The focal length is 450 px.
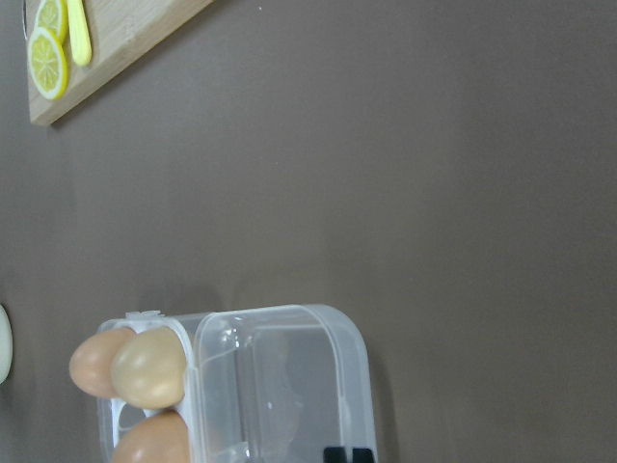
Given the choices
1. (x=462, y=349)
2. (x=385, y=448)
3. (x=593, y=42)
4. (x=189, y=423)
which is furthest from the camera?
(x=189, y=423)

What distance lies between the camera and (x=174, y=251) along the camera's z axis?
305 mm

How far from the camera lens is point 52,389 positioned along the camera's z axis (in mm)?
434

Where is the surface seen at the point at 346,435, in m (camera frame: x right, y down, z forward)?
(0.017, 0.094, 0.204)

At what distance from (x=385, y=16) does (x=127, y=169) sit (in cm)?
23.0

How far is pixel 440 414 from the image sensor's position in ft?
0.610

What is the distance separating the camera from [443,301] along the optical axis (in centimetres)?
18.5

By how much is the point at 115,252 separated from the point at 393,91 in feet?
0.856

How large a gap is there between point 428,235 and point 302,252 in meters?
0.070

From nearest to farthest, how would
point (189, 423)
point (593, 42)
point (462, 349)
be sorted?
1. point (593, 42)
2. point (462, 349)
3. point (189, 423)

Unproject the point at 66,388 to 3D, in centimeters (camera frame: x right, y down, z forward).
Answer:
(-22.7, 14.7, 41.5)

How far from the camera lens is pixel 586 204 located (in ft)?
0.501

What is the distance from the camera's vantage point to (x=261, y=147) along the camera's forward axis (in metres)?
0.252

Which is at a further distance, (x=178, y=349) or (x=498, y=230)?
(x=178, y=349)

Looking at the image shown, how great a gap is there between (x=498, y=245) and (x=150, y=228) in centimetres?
24.2

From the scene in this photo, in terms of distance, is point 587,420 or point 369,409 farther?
point 369,409

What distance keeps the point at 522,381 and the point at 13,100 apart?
57.0cm

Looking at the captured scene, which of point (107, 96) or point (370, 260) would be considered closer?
point (370, 260)

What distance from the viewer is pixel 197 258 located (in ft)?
0.948

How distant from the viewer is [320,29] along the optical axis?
225 mm

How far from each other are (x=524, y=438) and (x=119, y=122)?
1.109 ft

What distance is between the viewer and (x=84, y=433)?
391 mm

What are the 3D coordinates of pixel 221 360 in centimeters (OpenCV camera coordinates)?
(-4.8, 7.0, 24.0)
